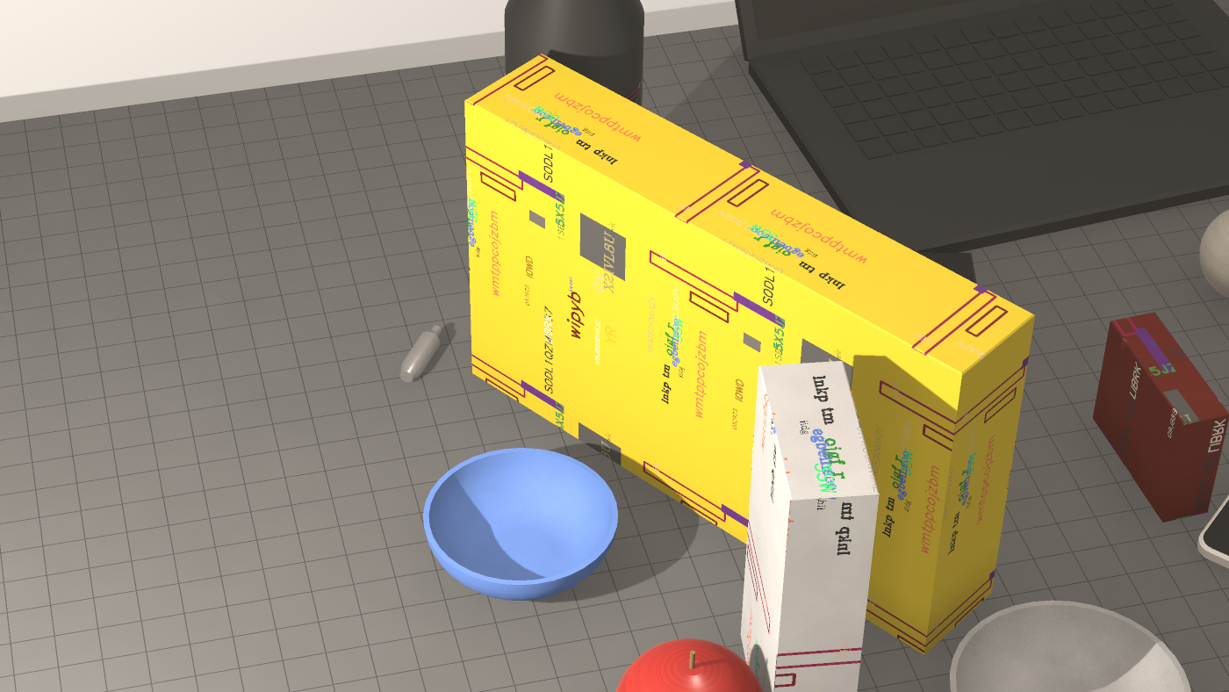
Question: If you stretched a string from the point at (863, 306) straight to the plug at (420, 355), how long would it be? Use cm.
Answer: 33 centimeters

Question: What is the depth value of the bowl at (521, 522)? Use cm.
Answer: 138 centimeters

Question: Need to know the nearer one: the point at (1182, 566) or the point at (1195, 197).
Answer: The point at (1182, 566)

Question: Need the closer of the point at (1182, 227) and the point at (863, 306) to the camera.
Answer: The point at (863, 306)

